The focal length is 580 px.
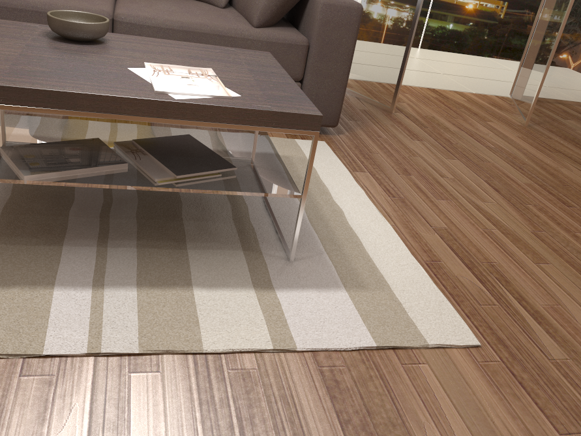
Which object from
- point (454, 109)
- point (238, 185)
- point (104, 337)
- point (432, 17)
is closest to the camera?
point (104, 337)

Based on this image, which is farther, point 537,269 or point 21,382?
point 537,269

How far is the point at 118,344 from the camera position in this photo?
1.55 m

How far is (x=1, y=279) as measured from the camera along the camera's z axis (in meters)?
1.72

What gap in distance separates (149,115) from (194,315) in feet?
2.00

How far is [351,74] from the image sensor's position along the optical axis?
439 centimetres

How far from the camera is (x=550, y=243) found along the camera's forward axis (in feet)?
8.63

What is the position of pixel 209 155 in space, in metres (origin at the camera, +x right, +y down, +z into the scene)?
(-0.29, -0.23, 2.10)

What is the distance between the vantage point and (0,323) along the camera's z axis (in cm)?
154

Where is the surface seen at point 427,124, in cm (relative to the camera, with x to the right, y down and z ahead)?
(95, -64, 403)

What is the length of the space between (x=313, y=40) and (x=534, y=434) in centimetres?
228

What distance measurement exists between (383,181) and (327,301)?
1197mm

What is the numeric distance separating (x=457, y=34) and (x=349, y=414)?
7.93 metres

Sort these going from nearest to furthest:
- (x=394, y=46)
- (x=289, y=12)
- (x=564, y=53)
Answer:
(x=289, y=12)
(x=394, y=46)
(x=564, y=53)

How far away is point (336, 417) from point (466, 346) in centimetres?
57

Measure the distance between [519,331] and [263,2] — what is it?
2.08 metres

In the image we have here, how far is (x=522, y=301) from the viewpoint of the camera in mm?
2131

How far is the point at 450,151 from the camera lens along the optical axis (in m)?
3.59

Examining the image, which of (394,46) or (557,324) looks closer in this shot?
(557,324)

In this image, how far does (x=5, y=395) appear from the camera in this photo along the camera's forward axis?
1345 millimetres

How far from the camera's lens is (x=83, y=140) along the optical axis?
2033 millimetres

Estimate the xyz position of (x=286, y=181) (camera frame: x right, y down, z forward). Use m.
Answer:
(-0.01, -0.13, 2.05)

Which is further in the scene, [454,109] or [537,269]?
[454,109]
